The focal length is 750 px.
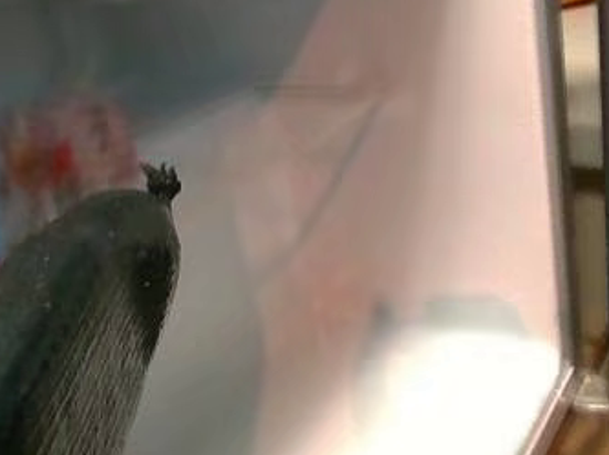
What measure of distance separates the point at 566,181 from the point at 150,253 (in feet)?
1.244

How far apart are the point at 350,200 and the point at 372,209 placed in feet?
0.057

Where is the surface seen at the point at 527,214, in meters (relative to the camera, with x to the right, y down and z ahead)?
(0.136, -0.008, 0.448)

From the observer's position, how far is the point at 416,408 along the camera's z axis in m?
0.477

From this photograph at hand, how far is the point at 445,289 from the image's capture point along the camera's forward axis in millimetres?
508

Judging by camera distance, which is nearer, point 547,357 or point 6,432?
point 6,432

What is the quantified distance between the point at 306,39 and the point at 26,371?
42.8 cm

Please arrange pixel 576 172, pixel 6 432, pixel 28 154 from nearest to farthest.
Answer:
pixel 6 432 → pixel 28 154 → pixel 576 172

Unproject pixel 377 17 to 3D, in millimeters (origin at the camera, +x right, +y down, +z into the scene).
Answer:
(43, -126, 435)

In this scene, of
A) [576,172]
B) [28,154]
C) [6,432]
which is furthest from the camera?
[576,172]

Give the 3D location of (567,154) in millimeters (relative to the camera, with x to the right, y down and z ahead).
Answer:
(151, -42, 419)

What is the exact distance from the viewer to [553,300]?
18.48 inches

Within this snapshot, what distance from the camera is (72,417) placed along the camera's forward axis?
7.1 cm

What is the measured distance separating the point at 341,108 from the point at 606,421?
26.9 cm

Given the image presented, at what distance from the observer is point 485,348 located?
0.505 m

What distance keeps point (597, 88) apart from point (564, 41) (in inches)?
1.26

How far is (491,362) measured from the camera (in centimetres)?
49.8

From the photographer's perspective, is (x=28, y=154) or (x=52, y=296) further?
(x=28, y=154)

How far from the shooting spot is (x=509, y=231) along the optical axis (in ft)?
1.511

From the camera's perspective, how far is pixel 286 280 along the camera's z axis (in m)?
0.547

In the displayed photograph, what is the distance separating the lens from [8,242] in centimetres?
27.6

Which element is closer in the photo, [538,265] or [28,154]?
[28,154]

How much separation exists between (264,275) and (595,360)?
0.228m
